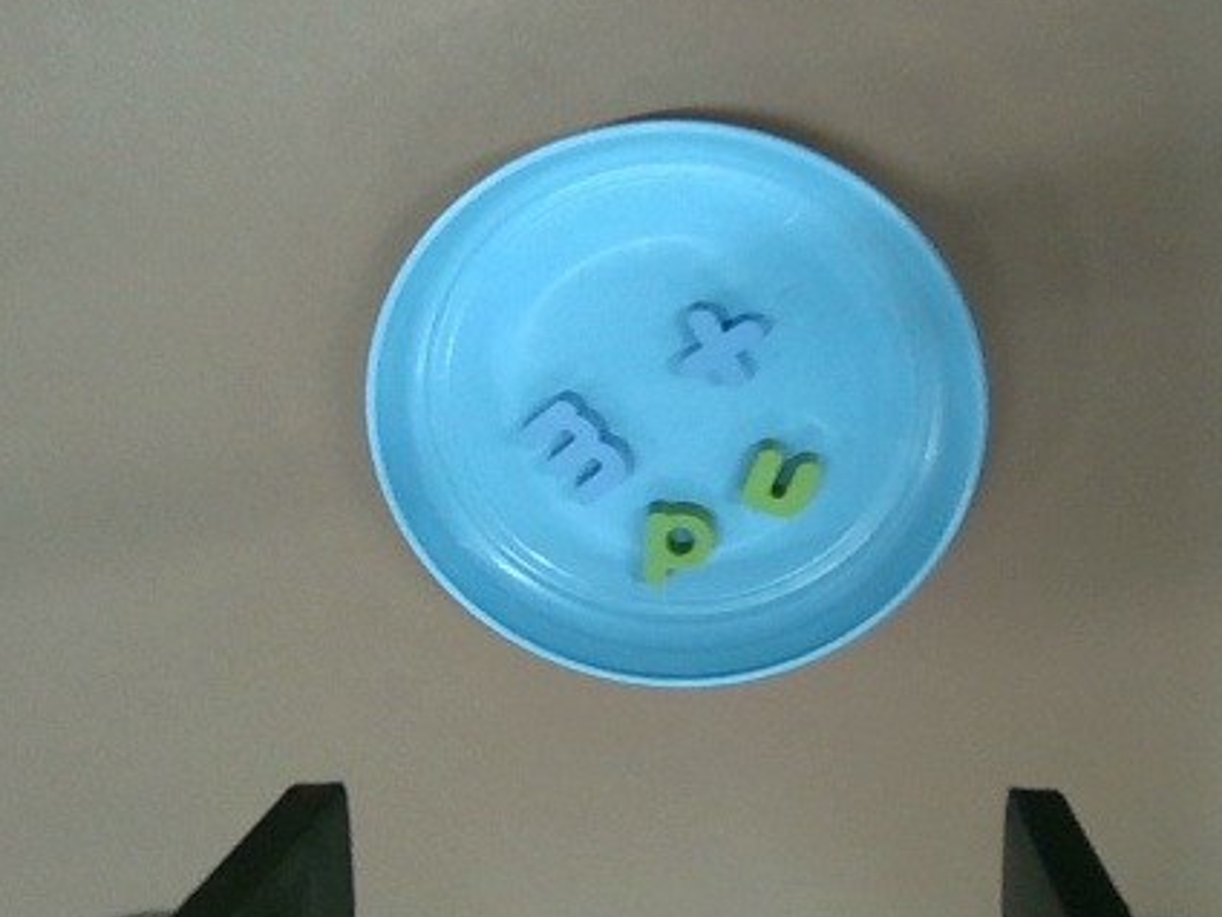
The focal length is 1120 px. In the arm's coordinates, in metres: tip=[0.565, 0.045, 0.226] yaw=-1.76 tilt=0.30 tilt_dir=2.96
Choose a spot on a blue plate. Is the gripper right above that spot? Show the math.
Blue plate: pixel (675, 387)
Going straight down, the gripper lands at: (712, 363)
Error right in the image ≈ -0.013 m
Error up in the image ≈ -0.011 m
Image right, in the arm's axes = (cos(yaw), sin(yaw)) = (cos(-1.76), sin(-1.76)) = (-0.188, -0.982)
Image up, in the arm's axes = (-sin(yaw), cos(yaw)) = (0.982, -0.188)
Move = error right * image right + error up * image up = -0.013 * (-0.188, -0.982) + (-0.011) * (0.982, -0.188) = (-0.008, 0.015) m
New position = tip + move = (0.565, 0.045) + (-0.008, 0.015) = (0.557, 0.060) m
Length of the move = sqrt((-0.008)^2 + 0.015^2) = 0.017 m
Lined up (within 0.02 m)? 0.017 < 0.02, so yes
